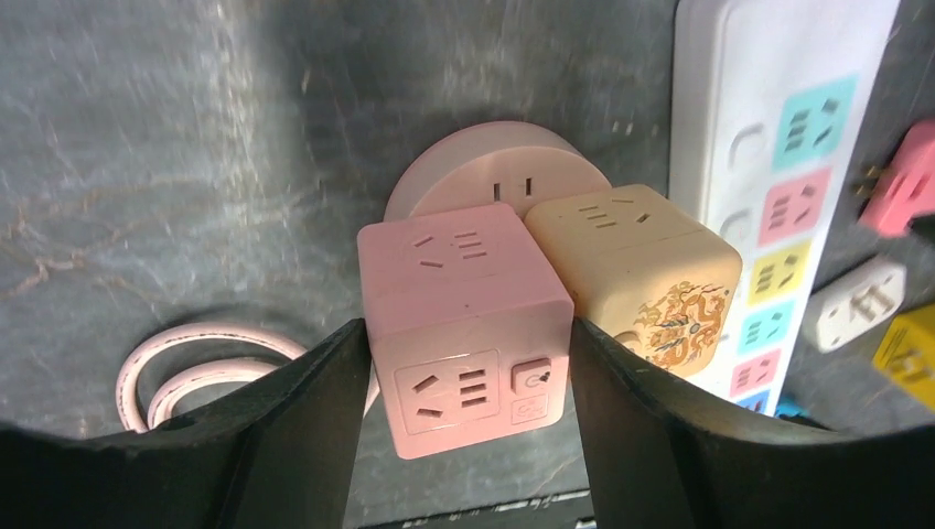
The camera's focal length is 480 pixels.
- To drag the power strip at pixel 777,57 away from the pink cube socket at pixel 469,309, should I pull it rightward in the picture?
= yes
- To stop the pink cube socket at pixel 469,309 from being pushed sideways into the power strip at pixel 777,57, which side of the pink cube socket at pixel 469,309 should a stopper go on, left or right, as the camera sees it?
= right
